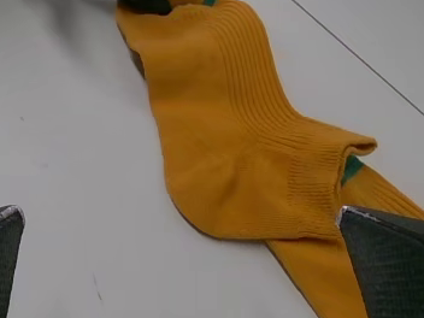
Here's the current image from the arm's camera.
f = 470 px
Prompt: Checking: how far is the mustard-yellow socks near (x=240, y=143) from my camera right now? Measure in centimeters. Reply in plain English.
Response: The depth of the mustard-yellow socks near (x=240, y=143) is 22.5 cm.

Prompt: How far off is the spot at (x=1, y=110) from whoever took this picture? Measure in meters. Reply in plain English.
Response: The spot at (x=1, y=110) appears at a camera distance of 0.217 m.

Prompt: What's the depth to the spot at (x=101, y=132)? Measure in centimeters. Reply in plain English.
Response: Along the camera's viewing axis, the spot at (x=101, y=132) is 22.5 cm out.

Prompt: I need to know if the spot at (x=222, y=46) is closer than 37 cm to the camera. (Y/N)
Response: Y.

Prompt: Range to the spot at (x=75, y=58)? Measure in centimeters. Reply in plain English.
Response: The spot at (x=75, y=58) appears at a camera distance of 25.6 cm.

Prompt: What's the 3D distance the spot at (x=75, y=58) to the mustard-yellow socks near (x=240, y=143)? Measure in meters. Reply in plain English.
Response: The mustard-yellow socks near (x=240, y=143) lies at a distance from the spot at (x=75, y=58) of about 0.105 m.

